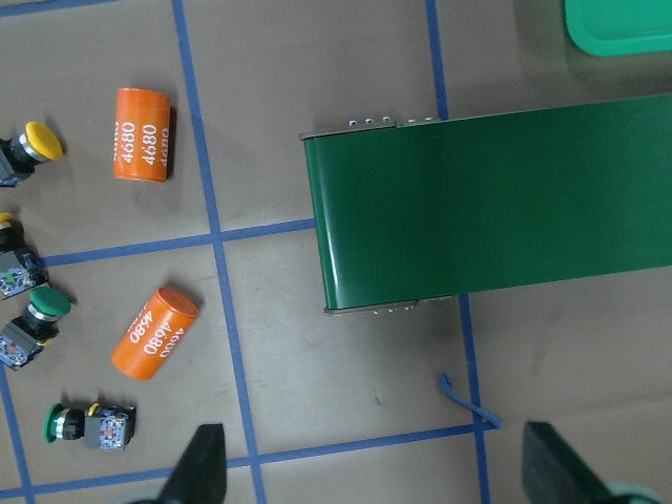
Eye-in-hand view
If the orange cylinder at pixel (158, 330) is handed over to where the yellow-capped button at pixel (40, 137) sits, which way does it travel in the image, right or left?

left

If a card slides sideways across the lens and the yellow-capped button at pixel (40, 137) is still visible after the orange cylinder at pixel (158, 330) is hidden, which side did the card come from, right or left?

right

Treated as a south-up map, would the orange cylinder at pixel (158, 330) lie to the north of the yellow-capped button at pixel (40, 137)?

yes

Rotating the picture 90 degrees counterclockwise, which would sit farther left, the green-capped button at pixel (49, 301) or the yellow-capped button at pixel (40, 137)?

the yellow-capped button

